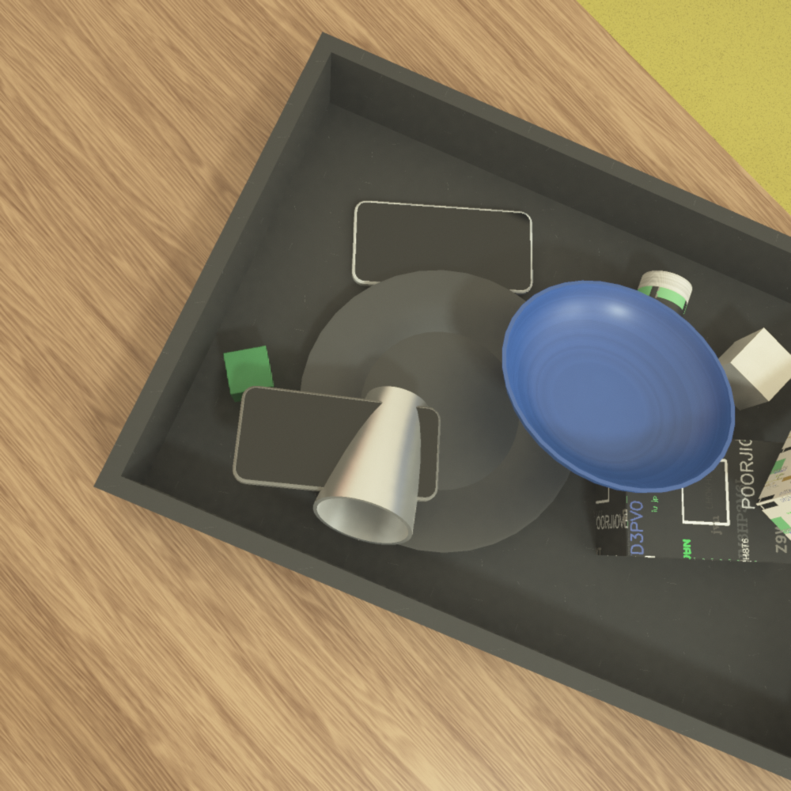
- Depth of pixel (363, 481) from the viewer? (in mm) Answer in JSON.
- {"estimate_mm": 532}
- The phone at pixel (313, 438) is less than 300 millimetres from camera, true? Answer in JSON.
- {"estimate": false}
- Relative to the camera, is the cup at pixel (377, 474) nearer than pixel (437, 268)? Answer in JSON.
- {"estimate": true}
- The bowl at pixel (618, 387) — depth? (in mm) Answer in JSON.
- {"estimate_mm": 603}
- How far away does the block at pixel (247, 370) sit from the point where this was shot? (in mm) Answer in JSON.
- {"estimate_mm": 597}
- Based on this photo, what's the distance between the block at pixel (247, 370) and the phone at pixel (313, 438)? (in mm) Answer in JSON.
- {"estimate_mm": 85}
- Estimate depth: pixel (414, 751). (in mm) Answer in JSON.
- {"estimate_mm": 590}
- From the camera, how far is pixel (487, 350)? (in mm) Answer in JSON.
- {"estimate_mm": 652}
